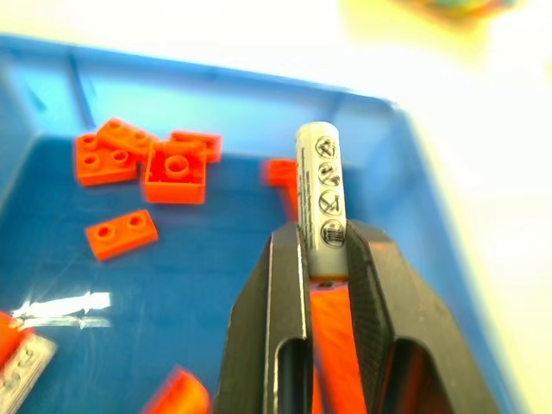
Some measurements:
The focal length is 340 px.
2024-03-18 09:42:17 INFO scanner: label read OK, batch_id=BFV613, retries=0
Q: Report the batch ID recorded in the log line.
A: The batch ID is BFV613.
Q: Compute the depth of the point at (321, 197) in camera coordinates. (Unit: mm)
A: about 100 mm
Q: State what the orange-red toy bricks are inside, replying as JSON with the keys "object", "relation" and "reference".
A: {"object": "orange-red toy bricks", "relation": "in", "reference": "blue bin"}
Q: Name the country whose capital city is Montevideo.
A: Montevideo is the capital of Uruguay.
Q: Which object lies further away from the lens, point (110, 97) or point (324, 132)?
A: point (110, 97)
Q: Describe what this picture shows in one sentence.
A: A dark gripper holds a small whitish piece with dark symbols on it above a blue bin containing several orange-red toy bricks.
